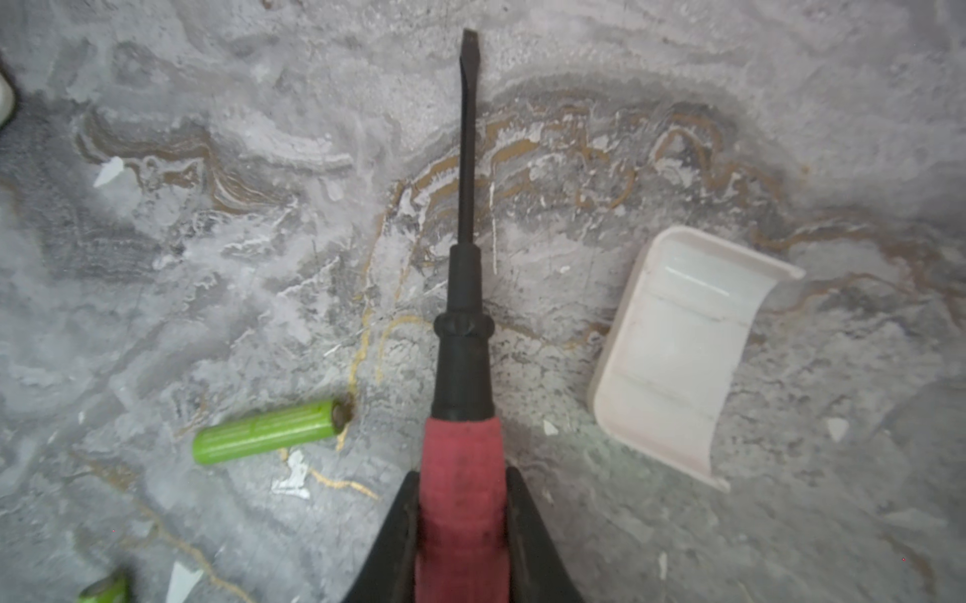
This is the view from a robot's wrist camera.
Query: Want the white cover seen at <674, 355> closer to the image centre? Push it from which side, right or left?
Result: right
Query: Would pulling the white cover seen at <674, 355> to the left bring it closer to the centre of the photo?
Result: yes
